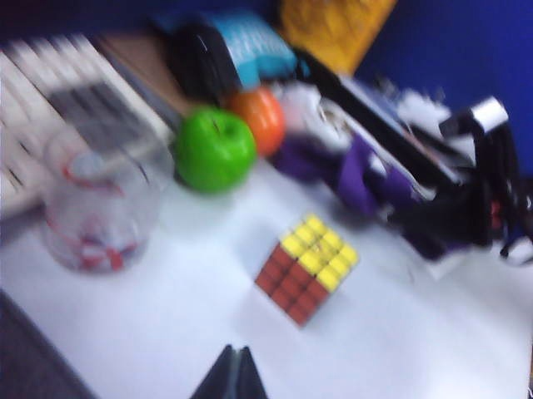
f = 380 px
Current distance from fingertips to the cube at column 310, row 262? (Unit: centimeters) I estimate 19.8 centimeters.
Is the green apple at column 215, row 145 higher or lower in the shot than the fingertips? In the shot, the green apple at column 215, row 145 appears higher than the fingertips.
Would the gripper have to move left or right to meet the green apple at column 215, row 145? Should be left.
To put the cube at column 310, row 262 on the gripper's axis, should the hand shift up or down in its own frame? Go down.
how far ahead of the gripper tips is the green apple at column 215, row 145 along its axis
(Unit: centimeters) I'd say 26.2 centimeters.
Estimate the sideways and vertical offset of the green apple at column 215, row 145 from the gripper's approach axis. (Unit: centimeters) Move 4.7 centimeters left and 4.3 centimeters down.
